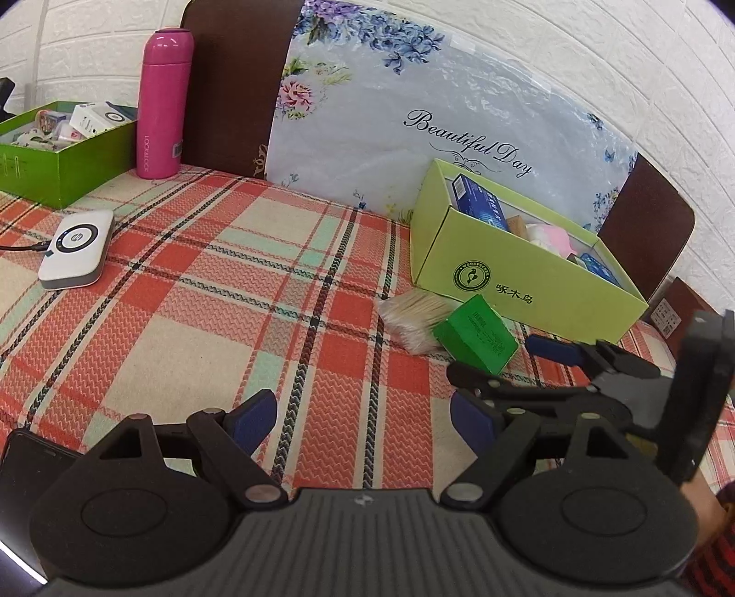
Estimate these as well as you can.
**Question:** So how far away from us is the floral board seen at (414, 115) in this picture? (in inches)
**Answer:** It's roughly 14 inches from the lens.

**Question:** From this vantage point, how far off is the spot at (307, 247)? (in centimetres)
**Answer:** Close to 32 centimetres.

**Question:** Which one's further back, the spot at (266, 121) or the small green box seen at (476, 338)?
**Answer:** The spot at (266, 121) is further away.

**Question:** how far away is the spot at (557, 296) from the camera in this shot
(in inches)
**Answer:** That's 12 inches.

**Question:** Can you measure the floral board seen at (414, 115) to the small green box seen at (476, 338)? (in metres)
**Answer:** About 0.27 metres apart.

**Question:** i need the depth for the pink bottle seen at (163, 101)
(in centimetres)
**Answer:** I'd estimate 29 centimetres.

